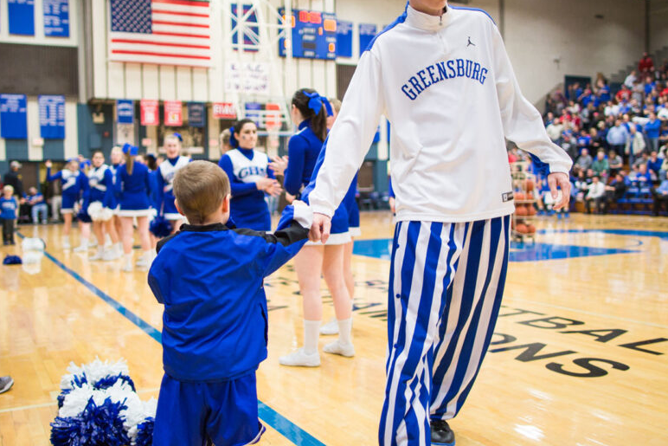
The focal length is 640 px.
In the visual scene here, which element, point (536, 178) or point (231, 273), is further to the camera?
point (536, 178)

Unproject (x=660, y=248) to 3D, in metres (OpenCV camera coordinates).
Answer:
(4.75, 0.37, 9.49)

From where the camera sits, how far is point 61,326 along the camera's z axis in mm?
4978

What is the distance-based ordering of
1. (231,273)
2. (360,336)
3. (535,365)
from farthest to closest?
(360,336) → (535,365) → (231,273)

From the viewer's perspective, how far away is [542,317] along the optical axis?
16.4 feet

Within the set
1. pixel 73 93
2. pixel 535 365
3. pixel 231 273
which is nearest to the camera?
pixel 231 273

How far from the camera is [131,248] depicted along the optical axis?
832 cm

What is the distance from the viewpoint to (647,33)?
2797cm

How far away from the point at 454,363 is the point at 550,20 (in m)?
25.7

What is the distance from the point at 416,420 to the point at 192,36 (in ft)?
58.4

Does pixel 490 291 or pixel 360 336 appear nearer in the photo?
pixel 490 291

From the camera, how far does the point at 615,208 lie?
18.5 metres

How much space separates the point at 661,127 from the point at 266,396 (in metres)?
20.1

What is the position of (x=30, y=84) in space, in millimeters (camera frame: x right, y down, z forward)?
(-8370, -3819, 17601)

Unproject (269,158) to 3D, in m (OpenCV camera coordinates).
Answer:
(-0.43, -0.42, 4.23)

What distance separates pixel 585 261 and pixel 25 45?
1574cm

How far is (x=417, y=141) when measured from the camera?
85.9 inches

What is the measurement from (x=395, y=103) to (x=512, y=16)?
79.1 ft

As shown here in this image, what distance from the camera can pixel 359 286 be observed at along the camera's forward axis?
21.7ft

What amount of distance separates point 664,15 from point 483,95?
99.0ft

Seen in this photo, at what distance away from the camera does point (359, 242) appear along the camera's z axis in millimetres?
11286

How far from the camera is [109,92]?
57.8 feet

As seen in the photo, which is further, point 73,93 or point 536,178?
point 73,93
